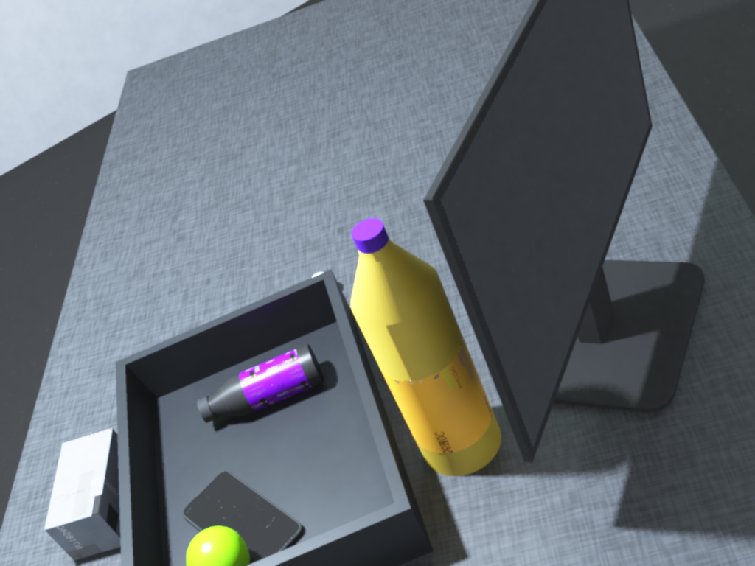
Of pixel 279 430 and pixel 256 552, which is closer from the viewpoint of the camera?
pixel 256 552

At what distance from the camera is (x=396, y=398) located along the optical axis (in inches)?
39.25

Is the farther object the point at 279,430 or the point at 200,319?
the point at 200,319

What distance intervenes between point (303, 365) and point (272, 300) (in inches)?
4.33

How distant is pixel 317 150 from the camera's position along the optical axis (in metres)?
1.627

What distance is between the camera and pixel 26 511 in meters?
1.227

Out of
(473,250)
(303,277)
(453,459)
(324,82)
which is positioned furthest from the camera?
(324,82)

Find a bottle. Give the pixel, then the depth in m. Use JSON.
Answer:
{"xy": [422, 354], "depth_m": 0.928}

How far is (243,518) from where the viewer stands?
108.7cm

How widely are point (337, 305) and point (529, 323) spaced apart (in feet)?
1.202

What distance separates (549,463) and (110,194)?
1.037 meters

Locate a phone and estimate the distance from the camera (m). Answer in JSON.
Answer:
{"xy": [243, 516], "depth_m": 1.089}

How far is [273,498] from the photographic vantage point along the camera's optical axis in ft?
3.624

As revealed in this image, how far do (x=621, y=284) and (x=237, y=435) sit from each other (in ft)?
1.613

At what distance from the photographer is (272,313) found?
1.259 m

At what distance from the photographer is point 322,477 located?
1.103 metres

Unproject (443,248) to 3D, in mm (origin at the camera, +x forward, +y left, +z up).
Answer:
(743, -50, 26)

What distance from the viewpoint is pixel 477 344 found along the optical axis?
3.868 ft

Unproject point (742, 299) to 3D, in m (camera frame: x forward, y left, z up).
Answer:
(1.094, -0.403, -0.018)
